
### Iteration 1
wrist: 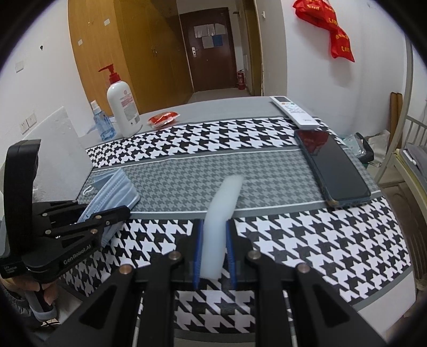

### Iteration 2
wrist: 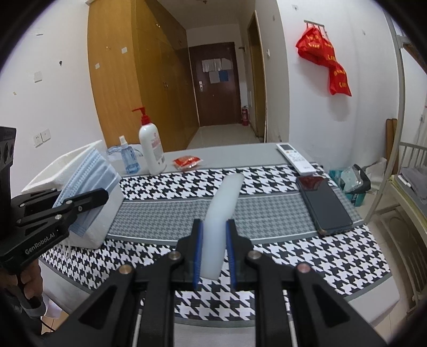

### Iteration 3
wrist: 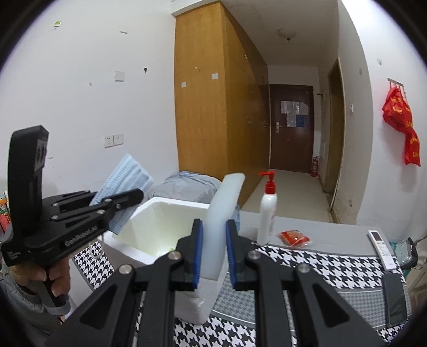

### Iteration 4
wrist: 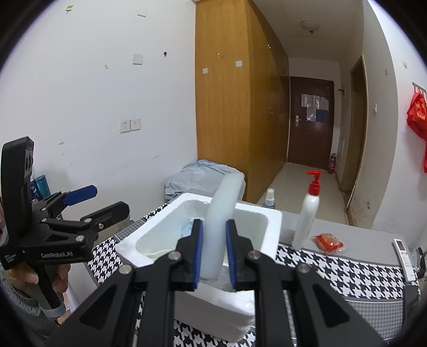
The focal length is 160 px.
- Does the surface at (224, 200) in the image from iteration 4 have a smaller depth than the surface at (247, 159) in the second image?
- yes
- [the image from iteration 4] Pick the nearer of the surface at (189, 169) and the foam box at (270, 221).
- the foam box at (270, 221)
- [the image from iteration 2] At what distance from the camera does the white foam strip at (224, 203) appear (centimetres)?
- 13.3 cm
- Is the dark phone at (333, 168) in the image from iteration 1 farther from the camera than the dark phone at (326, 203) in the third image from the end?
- no
